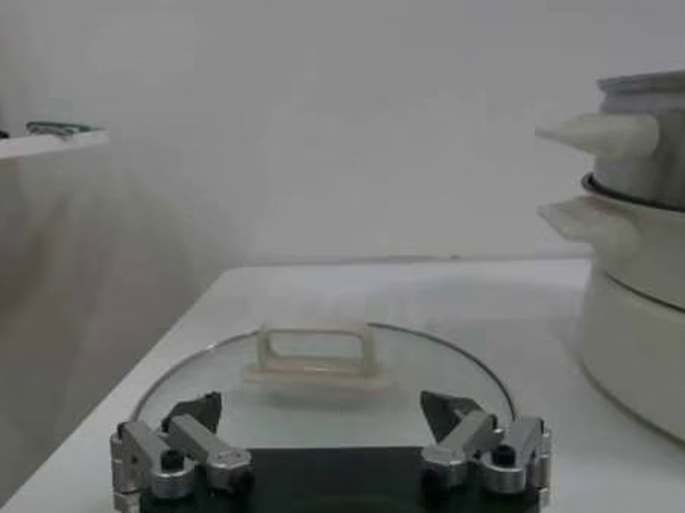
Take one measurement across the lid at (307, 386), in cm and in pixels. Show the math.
True span ≈ 28.6 cm
Edge pixels: (150, 390), (499, 382)
Span in pixels = sqrt((499 - 150)^2 + (390 - 382)^2) = 349 px
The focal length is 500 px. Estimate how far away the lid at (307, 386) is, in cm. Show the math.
Depth = focal length * true span / span in pixels = 500 * 28.6 / 349 = 41.0 cm
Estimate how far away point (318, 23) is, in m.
0.622
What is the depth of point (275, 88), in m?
0.657
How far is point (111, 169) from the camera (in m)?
0.731
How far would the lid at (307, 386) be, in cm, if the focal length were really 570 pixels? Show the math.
Depth = focal length * true span / span in pixels = 570 * 28.6 / 349 = 46.7 cm
